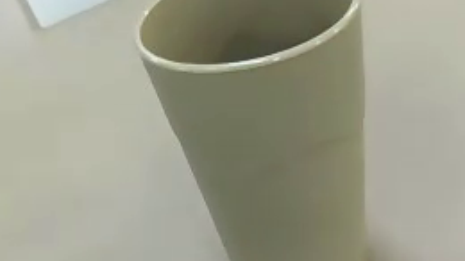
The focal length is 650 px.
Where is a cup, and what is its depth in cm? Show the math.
Location: (294, 202)
Opposite edges: (183, 149), (361, 137)
Apparent size = sqrt((361 - 183)^2 + (149 - 137)^2) = 178 px
Physical size: about 6.9 cm
Distance from the camera = focal length * physical size / apparent size = 650 * 6.9 / 178 = 25.2 cm
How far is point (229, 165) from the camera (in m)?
0.238
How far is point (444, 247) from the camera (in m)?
0.331
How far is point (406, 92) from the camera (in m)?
0.432
